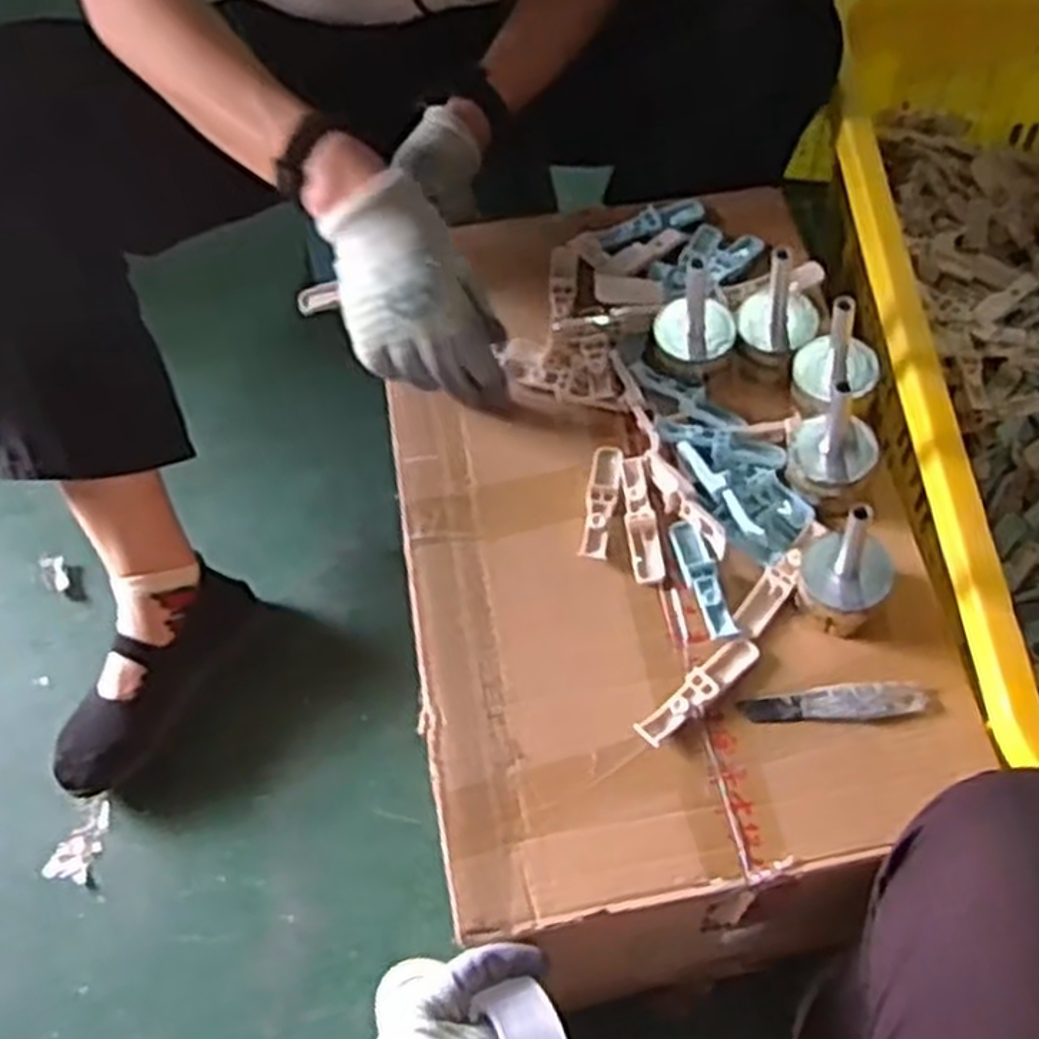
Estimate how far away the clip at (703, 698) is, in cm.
67.1
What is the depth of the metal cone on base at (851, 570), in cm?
66.3
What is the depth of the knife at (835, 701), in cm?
67.7
